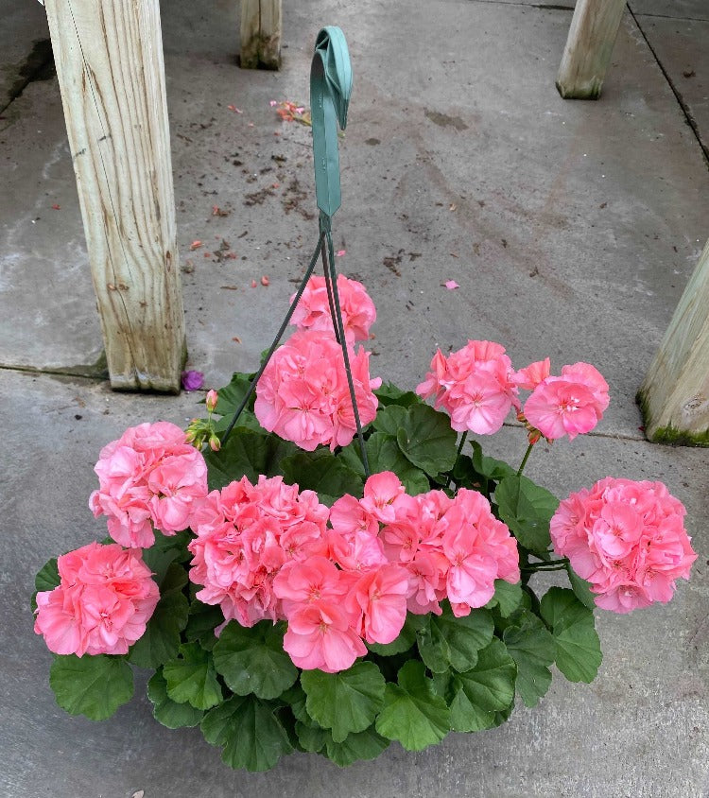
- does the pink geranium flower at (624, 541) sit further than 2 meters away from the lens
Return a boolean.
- False
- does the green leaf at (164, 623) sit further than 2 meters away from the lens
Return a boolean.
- False
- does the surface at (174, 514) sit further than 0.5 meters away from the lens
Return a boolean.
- True
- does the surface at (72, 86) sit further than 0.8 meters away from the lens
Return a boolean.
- True
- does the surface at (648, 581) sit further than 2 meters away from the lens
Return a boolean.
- False
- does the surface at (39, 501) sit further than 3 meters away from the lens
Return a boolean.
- False
